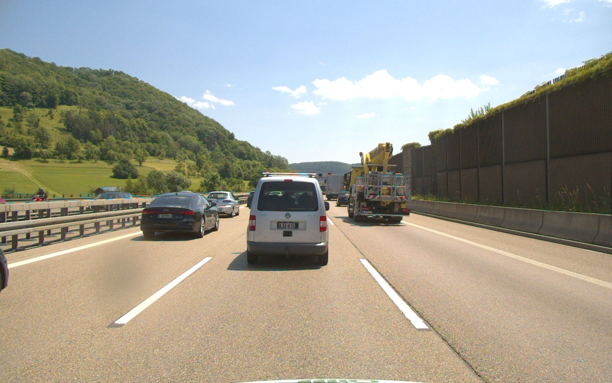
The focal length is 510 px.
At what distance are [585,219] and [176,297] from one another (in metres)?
13.1

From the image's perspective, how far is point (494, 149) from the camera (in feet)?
93.3

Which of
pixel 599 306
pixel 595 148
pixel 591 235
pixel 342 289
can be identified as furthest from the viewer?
pixel 595 148

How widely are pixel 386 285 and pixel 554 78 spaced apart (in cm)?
1704

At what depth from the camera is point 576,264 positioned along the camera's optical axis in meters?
11.2

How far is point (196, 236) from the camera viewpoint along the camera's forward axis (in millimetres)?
16176

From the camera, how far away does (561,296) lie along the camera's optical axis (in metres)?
7.81

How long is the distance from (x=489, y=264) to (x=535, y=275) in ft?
5.21

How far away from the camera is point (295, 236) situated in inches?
399

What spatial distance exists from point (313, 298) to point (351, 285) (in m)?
1.31

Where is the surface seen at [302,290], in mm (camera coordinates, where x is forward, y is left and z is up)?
(8049, 141, -1527)

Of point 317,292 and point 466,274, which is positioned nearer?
point 317,292

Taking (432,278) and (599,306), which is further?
(432,278)

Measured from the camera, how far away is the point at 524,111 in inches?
956

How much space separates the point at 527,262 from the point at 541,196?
12.6 meters

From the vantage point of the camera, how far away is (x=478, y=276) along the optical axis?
9476 mm

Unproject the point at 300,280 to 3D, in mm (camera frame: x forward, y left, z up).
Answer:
(9193, 197, -1570)

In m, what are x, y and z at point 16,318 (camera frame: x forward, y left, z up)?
(6.23, 3.56, -1.49)

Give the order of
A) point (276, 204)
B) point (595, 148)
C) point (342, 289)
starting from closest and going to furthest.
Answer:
point (342, 289), point (276, 204), point (595, 148)

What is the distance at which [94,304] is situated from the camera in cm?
702

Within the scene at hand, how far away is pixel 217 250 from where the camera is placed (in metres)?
13.5

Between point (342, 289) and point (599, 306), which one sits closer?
point (599, 306)

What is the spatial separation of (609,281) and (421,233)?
10.5 meters
